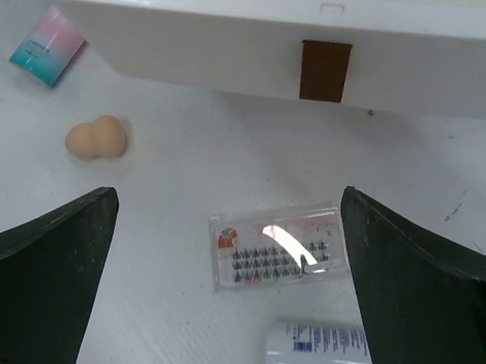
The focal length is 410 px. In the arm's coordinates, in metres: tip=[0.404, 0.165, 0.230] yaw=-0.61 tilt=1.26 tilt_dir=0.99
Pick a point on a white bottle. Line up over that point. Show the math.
White bottle: pixel (312, 359)
Going straight down, the gripper lands at: (258, 262)
Gap right in the picture ≈ 0.039 m
Gap up in the picture ≈ -0.070 m
Picture right, in the arm's axes = (cos(yaw), sin(yaw)) = (cos(-0.61), sin(-0.61)) = (0.820, -0.573)
Picture up, in the arm's axes = (-sin(yaw), cos(yaw)) = (0.573, 0.820)
Move = gap right × picture right + gap up × picture up = 0.039 × (0.820, -0.573) + (-0.070) × (0.573, 0.820) = (-0.008, -0.080) m
New position = tip + move = (0.404, 0.165) + (-0.008, -0.080) = (0.396, 0.085) m
Distance to move = √((-0.008)² + (-0.080)²) = 0.080 m
Lined up before the move (within 0.02 m)? 0.080 ≥ 0.02, so no
